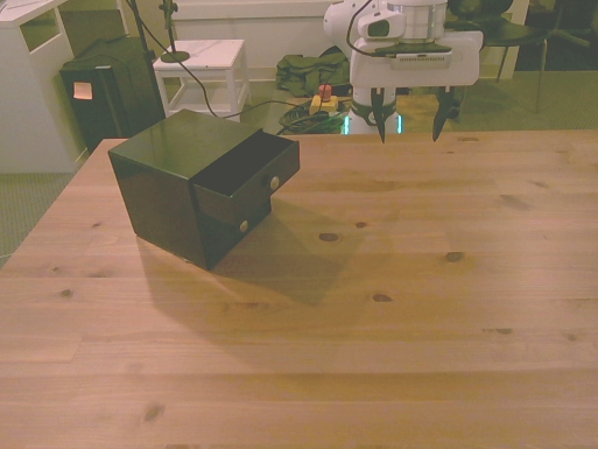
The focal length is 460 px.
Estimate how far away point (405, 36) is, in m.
0.65
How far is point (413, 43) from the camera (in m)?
0.67
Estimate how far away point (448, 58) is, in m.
0.69
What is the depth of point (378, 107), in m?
0.74
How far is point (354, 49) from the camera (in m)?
0.69
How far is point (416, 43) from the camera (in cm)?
66.7
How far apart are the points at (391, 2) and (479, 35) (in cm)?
14.5
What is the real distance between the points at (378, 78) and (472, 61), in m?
0.14
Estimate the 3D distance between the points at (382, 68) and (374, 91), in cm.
4.1
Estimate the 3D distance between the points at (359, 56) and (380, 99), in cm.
8.2
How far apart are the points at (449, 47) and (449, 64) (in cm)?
2.7
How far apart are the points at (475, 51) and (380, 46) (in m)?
0.14
